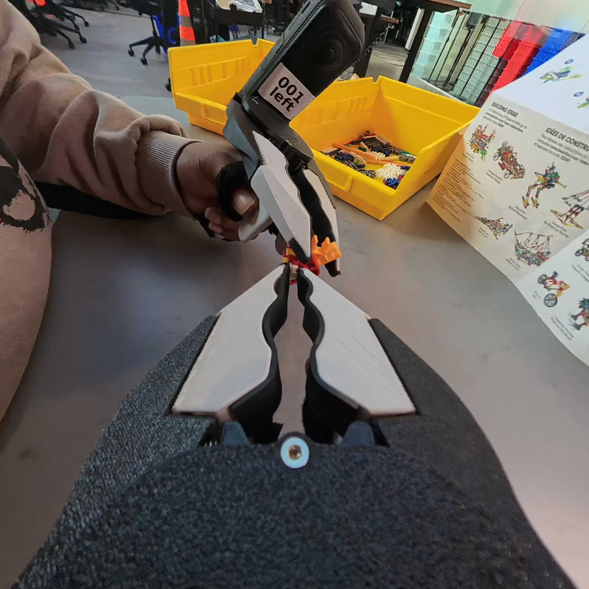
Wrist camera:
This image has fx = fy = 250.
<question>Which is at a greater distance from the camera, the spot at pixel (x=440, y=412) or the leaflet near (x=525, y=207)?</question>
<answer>My answer is the leaflet near (x=525, y=207).</answer>
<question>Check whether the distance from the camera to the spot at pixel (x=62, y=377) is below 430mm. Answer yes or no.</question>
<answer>yes</answer>
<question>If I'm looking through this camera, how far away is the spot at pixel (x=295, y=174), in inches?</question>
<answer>Estimated at 8.0in.</answer>
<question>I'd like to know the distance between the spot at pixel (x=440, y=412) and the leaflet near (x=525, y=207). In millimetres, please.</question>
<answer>They're about 337mm apart.</answer>
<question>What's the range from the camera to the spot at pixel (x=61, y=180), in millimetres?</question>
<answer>Estimated at 258mm.</answer>
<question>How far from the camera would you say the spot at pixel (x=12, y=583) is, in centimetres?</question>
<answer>12.0cm, roughly.</answer>
